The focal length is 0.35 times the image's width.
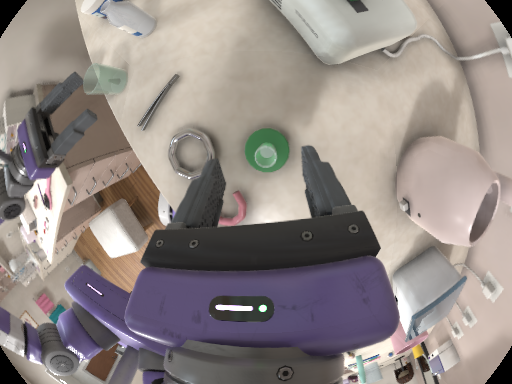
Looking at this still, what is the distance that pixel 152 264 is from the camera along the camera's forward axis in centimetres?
6.1

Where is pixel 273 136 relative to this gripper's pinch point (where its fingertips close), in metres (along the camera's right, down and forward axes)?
(0.014, -0.036, 0.029)

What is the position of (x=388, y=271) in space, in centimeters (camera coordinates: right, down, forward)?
(25.4, 15.3, 25.6)

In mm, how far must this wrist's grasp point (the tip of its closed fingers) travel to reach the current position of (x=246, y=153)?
46

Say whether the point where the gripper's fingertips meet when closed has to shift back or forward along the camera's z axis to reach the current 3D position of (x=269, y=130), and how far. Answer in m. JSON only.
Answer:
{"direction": "forward", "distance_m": 0.027}

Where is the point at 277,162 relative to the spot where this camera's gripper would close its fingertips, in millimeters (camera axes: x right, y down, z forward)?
(19, -10, 39)

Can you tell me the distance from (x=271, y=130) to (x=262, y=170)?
45mm

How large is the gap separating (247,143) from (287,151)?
4.3 cm

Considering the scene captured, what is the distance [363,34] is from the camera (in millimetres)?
83

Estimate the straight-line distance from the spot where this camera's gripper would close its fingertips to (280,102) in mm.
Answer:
82

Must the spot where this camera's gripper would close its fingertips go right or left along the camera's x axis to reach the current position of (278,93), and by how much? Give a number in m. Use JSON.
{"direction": "right", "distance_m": 0.020}

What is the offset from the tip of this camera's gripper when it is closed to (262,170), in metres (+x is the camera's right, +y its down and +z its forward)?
(0.003, -0.001, 0.044)

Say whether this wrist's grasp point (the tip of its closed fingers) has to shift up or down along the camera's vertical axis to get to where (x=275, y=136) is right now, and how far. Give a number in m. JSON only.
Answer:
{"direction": "up", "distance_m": 0.036}

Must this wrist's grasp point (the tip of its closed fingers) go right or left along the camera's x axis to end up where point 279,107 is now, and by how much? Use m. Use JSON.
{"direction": "right", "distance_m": 0.021}

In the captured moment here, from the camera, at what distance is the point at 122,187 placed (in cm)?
124.3

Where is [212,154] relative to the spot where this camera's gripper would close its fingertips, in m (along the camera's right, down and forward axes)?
(-0.054, -0.020, 0.046)

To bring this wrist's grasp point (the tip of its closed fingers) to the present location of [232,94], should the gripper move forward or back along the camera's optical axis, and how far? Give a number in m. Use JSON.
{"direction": "forward", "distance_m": 0.027}

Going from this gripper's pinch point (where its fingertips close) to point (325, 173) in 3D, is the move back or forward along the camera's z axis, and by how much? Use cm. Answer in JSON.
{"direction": "back", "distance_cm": 4.9}

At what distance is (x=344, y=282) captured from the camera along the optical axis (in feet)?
0.142
